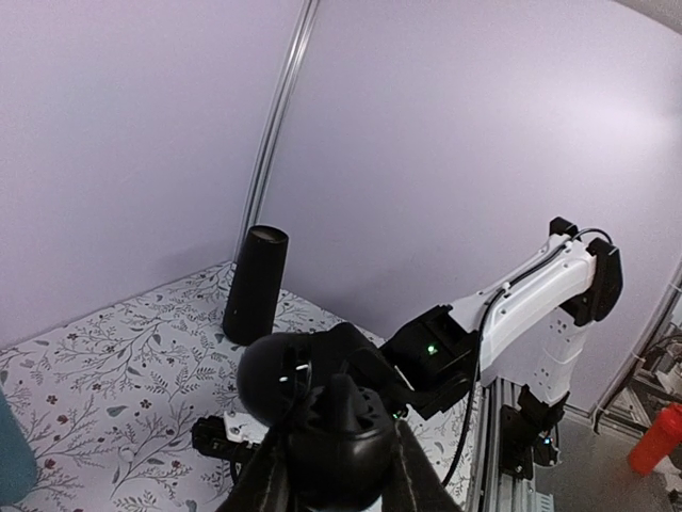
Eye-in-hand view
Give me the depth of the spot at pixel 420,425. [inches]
23 in.

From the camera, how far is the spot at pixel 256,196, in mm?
921 mm.

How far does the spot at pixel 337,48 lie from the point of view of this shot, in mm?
774 mm.

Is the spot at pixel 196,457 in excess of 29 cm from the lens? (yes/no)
Yes.

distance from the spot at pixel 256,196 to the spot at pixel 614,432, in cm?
112 cm.

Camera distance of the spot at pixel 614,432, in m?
0.65 m.

